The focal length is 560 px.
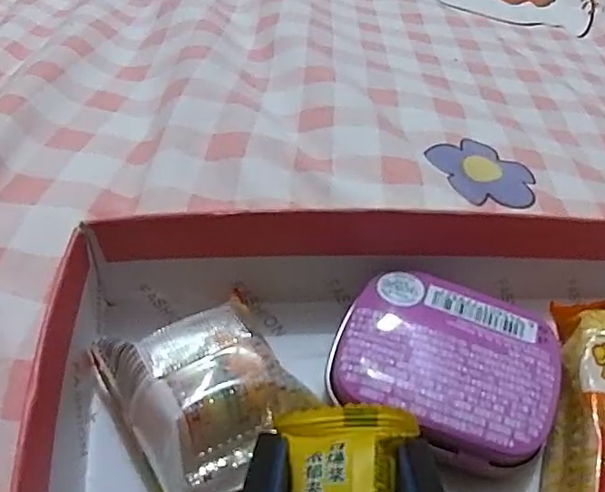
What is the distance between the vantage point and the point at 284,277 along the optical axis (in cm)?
14.7

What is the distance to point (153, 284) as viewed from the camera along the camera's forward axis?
14.3cm

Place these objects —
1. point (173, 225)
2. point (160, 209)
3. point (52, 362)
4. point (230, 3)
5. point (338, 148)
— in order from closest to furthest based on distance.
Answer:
point (52, 362), point (173, 225), point (160, 209), point (338, 148), point (230, 3)

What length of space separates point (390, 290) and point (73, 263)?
0.079m

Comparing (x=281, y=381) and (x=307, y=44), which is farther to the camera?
(x=307, y=44)

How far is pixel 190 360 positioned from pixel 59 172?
111 millimetres

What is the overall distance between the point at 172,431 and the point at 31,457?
3.0 cm

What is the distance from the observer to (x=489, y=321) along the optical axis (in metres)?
0.136

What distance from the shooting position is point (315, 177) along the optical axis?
8.04 inches

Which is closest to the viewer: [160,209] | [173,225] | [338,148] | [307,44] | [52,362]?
[52,362]

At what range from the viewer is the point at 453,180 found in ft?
0.726

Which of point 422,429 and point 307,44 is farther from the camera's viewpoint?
point 307,44

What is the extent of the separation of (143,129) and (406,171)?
0.107 metres

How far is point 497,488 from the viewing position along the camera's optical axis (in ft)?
0.398

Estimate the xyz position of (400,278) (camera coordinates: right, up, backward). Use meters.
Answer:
(0.026, -0.008, -0.144)

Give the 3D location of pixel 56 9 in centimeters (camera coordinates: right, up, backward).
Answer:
(-16.8, 16.5, -32.9)

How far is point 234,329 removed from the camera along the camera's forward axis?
0.399 feet

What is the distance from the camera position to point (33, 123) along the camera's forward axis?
0.200m

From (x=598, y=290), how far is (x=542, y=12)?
1.361 feet

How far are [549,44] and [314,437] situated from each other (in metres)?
0.406

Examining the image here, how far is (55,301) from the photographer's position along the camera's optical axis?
0.114 m

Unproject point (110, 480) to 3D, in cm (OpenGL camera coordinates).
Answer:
(-4.6, -5.3, -11.5)

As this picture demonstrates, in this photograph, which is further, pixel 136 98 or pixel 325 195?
pixel 136 98
